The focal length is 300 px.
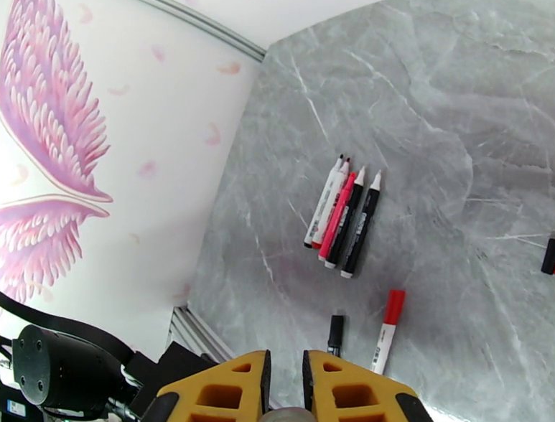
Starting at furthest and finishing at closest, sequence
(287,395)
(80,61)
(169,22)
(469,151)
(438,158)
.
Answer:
(169,22) > (80,61) > (287,395) > (438,158) > (469,151)

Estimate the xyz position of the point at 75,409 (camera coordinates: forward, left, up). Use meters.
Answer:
(0.124, 0.132, -0.128)

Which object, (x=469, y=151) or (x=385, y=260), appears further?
(x=385, y=260)

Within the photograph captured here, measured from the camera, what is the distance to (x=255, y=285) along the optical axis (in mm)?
508

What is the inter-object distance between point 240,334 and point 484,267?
1.357ft

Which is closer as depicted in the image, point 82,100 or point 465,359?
point 465,359

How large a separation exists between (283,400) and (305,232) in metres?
0.260

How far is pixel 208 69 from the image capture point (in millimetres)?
706

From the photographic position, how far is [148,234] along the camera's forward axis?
69.0 cm

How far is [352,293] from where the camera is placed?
1.168 ft

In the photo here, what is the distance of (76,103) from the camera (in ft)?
1.765

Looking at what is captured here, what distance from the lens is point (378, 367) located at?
0.283m

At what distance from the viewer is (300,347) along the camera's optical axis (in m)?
0.394

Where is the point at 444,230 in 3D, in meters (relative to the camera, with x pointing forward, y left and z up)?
(0.285, -0.175, -0.020)

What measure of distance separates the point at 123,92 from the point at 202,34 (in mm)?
253

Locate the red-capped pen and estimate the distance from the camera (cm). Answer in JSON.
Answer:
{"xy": [385, 336], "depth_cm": 28.9}

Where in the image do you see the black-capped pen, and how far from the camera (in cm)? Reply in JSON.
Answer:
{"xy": [336, 334], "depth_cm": 34.4}

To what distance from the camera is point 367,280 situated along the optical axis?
345mm

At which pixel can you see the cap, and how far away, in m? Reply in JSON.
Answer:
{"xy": [287, 419], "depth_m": 0.059}

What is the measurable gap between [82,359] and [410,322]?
1.006 ft
